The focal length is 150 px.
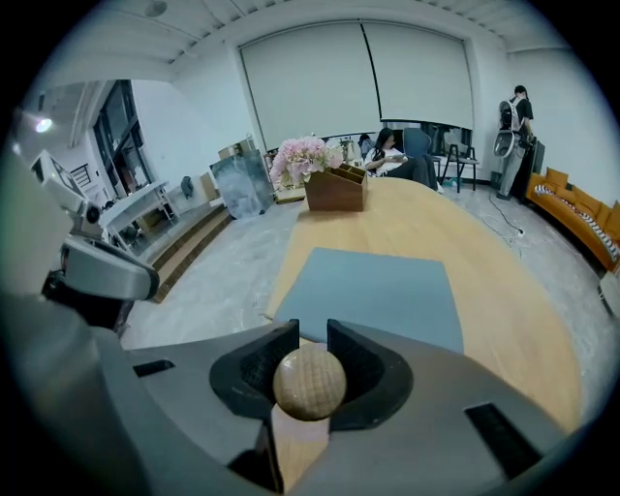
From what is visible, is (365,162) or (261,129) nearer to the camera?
(365,162)

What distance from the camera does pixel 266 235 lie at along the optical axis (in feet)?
4.522

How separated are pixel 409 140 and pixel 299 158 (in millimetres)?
2215

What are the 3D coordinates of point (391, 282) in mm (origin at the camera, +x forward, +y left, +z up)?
(180, -108, -46)

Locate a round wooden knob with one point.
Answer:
[308,384]

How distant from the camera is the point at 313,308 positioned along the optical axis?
0.175 meters

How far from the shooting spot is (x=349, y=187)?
0.343m

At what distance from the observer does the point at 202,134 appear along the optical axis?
5.284ft

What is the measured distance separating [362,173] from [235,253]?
120.4cm

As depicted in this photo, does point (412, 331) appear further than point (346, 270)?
No

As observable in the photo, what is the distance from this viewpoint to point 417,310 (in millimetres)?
142

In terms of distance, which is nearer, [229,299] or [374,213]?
[374,213]

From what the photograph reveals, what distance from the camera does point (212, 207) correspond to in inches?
83.92

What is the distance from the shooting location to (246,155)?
1499mm

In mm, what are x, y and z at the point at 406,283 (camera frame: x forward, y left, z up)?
(172, -127, -47)

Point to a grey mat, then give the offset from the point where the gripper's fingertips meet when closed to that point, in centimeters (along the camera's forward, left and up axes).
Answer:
(373, 291), offset (7.0, -8.7, -0.2)

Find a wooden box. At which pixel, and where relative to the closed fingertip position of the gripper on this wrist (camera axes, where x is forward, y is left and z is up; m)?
(336, 189), offset (0.253, -0.071, 0.207)

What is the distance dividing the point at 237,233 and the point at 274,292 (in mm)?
1578

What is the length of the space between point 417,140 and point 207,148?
3134mm

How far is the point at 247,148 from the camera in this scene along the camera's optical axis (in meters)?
1.727
